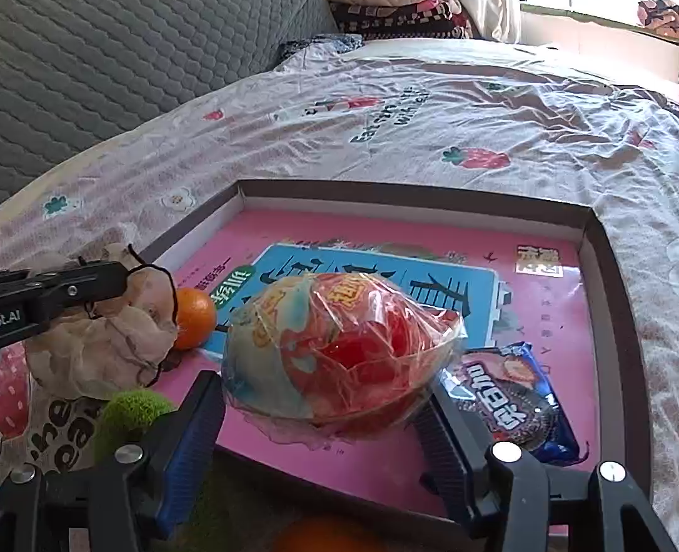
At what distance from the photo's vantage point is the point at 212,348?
0.680 feet

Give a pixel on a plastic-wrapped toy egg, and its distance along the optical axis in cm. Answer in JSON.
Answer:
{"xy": [342, 347], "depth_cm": 8.9}

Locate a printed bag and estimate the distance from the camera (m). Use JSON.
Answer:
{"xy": [54, 435], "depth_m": 0.163}

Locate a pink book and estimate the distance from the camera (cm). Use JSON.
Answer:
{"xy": [542, 316], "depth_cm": 19.6}

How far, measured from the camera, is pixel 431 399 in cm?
9.6

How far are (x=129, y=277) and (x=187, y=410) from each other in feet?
0.366

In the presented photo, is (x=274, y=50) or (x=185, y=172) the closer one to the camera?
(x=185, y=172)

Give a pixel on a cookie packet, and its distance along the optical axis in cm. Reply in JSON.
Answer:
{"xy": [517, 397], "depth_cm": 13.0}

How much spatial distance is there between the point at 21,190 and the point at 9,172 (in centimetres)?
4.8

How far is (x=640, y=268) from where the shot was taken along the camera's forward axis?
218mm

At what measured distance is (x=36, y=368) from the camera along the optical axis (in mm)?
134

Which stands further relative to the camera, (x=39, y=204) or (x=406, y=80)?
(x=406, y=80)

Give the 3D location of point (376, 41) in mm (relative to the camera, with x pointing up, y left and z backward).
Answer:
(1023, -175, -1450)

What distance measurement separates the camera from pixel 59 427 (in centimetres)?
16.6

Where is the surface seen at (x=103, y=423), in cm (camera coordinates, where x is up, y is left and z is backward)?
(-5.8, 9.2, -12.2)

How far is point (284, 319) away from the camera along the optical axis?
96mm

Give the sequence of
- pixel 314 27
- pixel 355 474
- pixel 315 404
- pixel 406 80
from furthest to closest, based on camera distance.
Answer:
1. pixel 314 27
2. pixel 406 80
3. pixel 355 474
4. pixel 315 404

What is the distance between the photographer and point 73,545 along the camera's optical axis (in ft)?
0.382

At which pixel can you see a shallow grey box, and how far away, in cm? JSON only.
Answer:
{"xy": [614, 279], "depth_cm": 17.6}

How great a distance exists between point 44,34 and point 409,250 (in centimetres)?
85.2

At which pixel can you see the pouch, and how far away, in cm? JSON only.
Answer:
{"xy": [104, 347], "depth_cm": 14.6}

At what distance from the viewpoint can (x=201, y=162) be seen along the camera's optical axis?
1.455 ft

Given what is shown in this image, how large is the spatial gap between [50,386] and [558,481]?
0.657 ft
